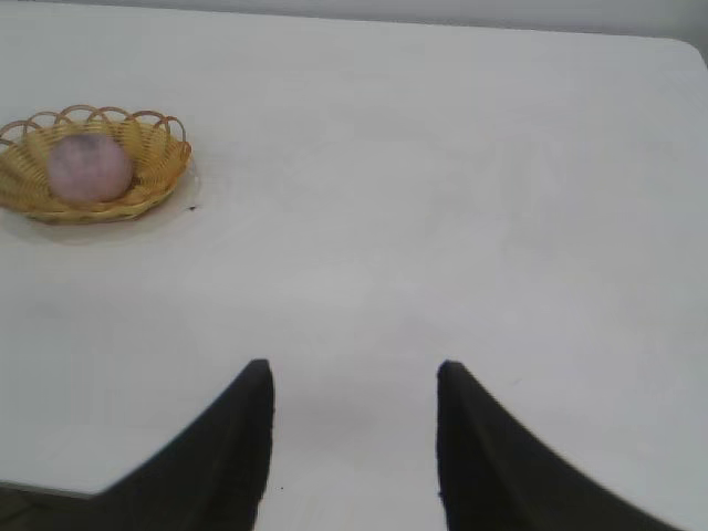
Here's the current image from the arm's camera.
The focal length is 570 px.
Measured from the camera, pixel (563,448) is 36 cm away.
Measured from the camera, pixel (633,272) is 44 cm away.
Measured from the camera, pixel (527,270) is 44 cm away.
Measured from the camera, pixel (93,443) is 36 cm away.
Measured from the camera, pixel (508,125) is 56 cm away.
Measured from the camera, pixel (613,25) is 69 cm away.
